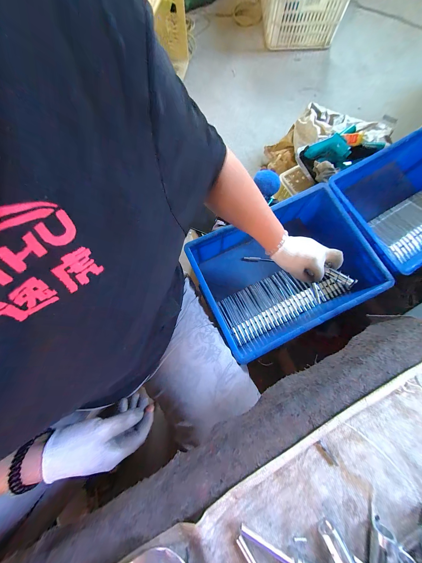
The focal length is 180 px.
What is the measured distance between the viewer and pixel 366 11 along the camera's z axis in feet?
3.935

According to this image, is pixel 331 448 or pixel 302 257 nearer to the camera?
pixel 331 448

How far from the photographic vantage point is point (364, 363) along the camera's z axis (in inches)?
8.74

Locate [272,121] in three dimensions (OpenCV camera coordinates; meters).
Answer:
(0.348, -0.908, 1.038)

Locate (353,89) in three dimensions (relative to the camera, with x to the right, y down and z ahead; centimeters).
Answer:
(78.5, -105.6, 100.6)

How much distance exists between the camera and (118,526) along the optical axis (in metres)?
0.190

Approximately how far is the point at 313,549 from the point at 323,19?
77.96 inches

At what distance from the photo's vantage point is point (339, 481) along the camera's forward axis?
0.197m

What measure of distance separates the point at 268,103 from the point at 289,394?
1.456 meters

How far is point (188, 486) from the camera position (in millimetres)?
195

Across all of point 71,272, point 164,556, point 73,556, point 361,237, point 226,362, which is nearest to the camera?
point 71,272

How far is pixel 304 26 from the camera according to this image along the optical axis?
1.051m

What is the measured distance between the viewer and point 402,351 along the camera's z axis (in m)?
0.224

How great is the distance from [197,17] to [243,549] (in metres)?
2.131

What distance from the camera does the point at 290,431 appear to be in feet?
0.676

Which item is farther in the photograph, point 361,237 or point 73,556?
point 361,237

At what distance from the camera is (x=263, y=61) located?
108.4cm

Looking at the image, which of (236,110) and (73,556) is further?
(236,110)

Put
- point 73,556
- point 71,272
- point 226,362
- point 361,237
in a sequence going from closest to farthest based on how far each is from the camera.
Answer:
point 71,272
point 73,556
point 226,362
point 361,237

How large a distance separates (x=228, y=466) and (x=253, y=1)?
2210 mm

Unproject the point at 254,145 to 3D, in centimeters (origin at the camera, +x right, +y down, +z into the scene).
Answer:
(25.3, -78.3, 105.3)

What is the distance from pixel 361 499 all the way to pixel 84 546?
0.293 meters
